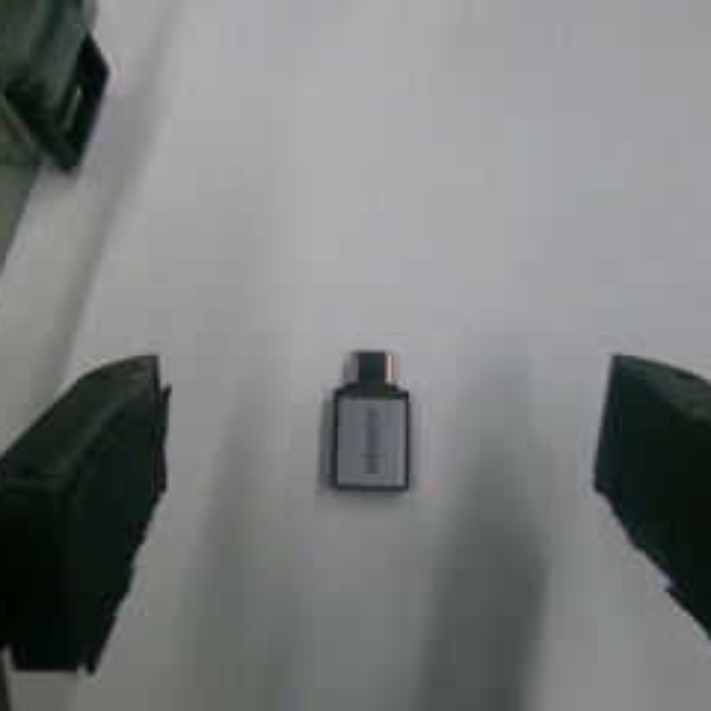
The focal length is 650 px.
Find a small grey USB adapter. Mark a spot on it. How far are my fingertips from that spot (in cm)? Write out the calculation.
Where the fingertips would meet: at (380, 398), depth ≈ 11.4 cm
Small grey USB adapter: at (371, 404), depth ≈ 12.0 cm
Forward = object depth − fingertip depth = 12.0 − 11.4 = 0.6 cm
Right of the fingertips ≈ -0.1 cm
Down from the fingertips ≈ 0.2 cm
Distance = √(forward² + right² + down²) = √(0.6² + (-0.1)² + 0.2²) = 0.6 cm
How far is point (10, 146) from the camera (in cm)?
12.7
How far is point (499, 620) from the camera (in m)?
0.116
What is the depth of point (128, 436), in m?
0.078
